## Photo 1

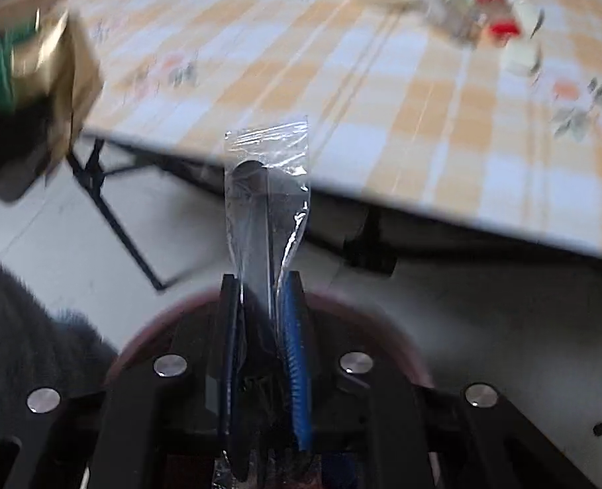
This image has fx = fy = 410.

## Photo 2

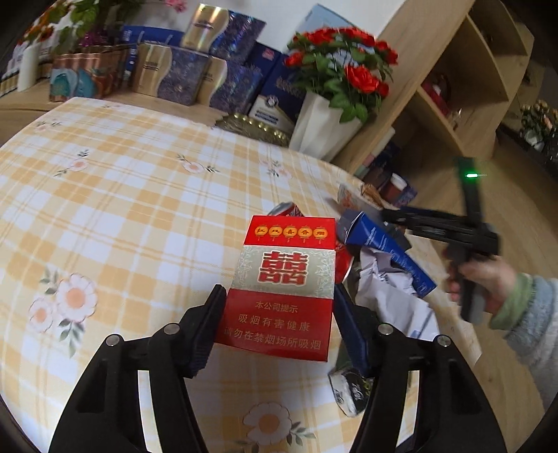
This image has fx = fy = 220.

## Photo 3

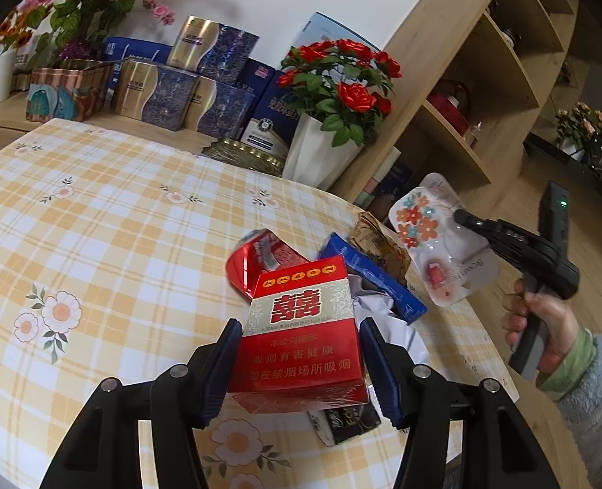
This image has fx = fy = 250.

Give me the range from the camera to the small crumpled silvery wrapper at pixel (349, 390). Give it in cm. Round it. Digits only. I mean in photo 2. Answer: 14
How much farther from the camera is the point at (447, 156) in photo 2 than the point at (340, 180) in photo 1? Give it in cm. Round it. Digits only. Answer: 45
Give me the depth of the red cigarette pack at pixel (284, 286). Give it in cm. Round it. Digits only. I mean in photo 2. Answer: 11
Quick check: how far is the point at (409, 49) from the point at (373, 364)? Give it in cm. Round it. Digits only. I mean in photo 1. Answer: 21
